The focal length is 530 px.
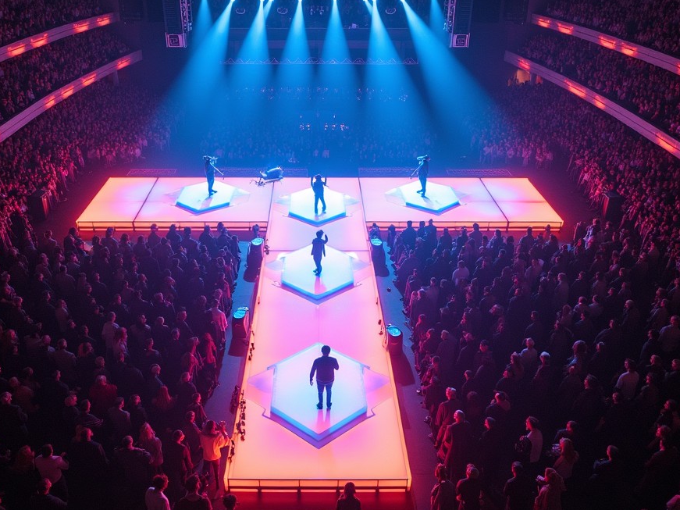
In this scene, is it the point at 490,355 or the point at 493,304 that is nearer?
the point at 490,355

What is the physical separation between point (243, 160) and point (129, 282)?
11065 millimetres

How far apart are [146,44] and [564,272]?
2199cm

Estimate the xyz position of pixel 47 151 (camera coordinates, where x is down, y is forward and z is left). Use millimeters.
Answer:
(-3425, 17356, 9732)

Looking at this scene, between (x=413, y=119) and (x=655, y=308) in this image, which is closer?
(x=655, y=308)

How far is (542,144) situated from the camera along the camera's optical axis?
20234 millimetres

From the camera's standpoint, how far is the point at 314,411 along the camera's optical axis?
861 cm

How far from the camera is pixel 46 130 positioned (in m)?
18.3

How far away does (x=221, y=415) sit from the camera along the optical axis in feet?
28.3

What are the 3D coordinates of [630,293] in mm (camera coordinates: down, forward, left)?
(708, 10099, -5358)

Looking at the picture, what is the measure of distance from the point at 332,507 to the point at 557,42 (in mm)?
22320

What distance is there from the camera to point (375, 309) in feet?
37.8

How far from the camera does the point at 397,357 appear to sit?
396 inches

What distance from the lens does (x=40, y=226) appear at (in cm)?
1516

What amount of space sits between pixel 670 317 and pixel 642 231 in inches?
204

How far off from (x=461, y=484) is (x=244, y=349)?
5.28 m

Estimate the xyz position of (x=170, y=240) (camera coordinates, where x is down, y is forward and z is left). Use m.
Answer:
(-0.34, 12.04, 3.88)

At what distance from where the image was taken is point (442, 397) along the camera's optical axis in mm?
8061

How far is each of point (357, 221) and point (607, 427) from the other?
942 cm

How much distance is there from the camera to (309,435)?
8.22 m

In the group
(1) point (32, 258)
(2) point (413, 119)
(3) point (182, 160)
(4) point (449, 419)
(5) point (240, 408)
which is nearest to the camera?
(4) point (449, 419)

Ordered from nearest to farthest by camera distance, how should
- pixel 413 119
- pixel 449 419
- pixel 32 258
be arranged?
pixel 449 419 < pixel 32 258 < pixel 413 119

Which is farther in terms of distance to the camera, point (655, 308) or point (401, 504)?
point (655, 308)
